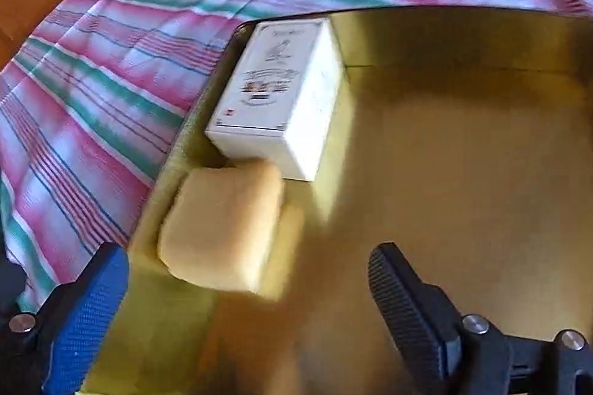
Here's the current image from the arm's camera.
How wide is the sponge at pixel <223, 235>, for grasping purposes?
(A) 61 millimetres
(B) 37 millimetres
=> (A) 61 millimetres
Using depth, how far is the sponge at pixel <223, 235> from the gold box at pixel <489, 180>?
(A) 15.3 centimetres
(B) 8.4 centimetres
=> (A) 15.3 centimetres
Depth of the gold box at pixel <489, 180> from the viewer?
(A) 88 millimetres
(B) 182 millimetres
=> (B) 182 millimetres
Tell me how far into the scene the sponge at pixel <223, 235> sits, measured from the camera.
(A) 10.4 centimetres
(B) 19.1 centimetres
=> (B) 19.1 centimetres
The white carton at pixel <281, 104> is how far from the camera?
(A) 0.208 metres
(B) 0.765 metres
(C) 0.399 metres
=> (A) 0.208 metres
